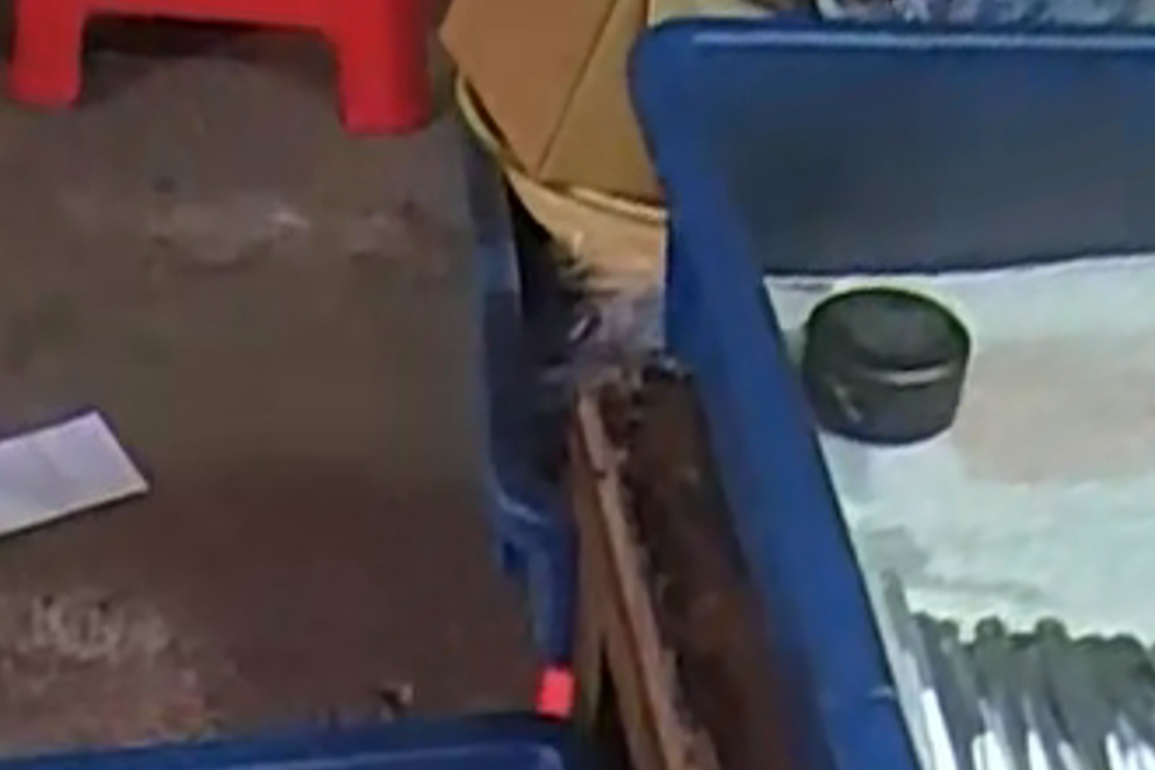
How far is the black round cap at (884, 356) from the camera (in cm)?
49.3
